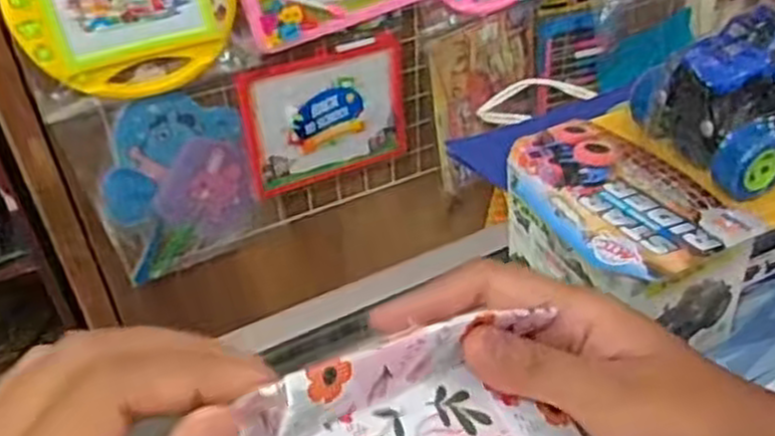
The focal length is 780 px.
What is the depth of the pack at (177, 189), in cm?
124.6
